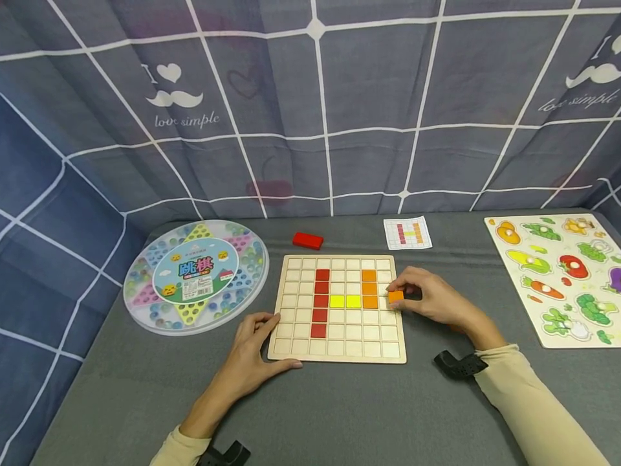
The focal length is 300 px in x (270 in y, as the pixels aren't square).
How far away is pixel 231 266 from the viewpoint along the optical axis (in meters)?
0.604

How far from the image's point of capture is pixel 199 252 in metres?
0.632

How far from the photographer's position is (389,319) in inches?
20.05

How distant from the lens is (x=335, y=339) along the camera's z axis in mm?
497

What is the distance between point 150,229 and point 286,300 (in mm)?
388

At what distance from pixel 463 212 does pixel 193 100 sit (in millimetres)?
586

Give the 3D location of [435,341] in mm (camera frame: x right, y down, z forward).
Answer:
(202, 195, 474)

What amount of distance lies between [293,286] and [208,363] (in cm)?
19.9

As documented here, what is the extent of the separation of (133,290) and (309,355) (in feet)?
1.226

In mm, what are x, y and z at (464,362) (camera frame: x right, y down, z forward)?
(221, 207, 418)

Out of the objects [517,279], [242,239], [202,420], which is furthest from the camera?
[242,239]

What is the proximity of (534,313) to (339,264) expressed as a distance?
0.346 meters

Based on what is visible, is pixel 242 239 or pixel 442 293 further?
pixel 242 239

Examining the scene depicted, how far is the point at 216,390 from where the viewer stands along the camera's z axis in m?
0.419

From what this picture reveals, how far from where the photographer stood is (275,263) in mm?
610

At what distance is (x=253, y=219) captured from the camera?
2.361ft

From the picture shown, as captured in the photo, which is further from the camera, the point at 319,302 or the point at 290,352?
the point at 319,302

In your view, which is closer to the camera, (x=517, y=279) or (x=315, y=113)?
(x=315, y=113)

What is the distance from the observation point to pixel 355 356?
476 mm

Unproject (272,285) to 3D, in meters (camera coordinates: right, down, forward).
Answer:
(-0.072, 0.112, 0.577)

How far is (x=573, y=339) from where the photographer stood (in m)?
0.451

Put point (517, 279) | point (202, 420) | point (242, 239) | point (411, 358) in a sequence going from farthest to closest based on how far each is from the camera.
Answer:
point (242, 239) → point (517, 279) → point (411, 358) → point (202, 420)

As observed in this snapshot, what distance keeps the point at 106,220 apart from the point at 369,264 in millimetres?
533
